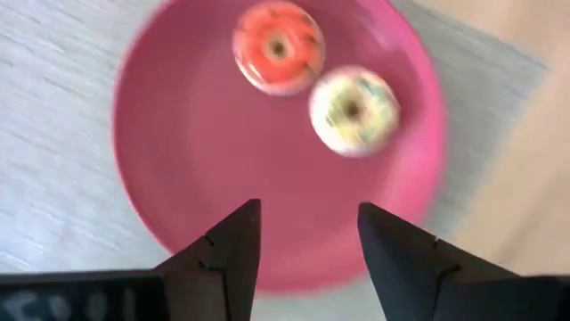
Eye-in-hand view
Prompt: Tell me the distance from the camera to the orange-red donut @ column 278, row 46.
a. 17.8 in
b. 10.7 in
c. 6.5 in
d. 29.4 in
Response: c.

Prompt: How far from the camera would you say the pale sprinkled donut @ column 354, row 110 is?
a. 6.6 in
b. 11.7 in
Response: a.

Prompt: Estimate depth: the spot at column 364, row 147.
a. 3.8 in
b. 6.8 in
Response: b.

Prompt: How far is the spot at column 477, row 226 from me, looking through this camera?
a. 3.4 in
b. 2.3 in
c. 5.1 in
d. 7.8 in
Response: d.

